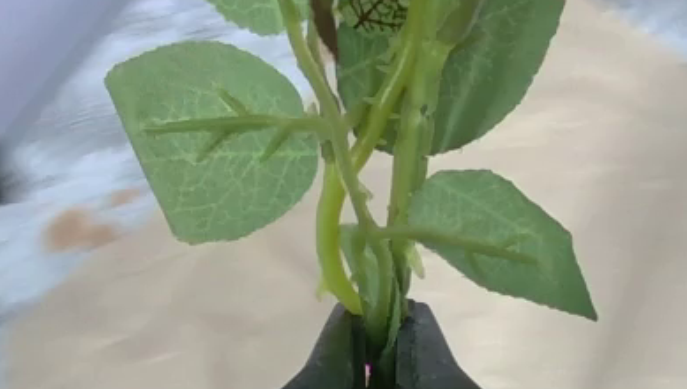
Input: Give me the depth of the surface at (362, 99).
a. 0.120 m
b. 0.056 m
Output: a.
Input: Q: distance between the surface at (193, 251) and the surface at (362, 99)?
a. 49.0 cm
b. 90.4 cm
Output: a.
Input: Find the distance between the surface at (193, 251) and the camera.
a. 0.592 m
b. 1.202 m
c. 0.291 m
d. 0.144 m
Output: a.
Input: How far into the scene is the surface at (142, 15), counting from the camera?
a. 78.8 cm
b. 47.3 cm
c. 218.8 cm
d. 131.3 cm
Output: a.
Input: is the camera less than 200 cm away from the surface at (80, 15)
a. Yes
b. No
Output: a.
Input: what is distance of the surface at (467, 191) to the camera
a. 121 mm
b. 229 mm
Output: a.
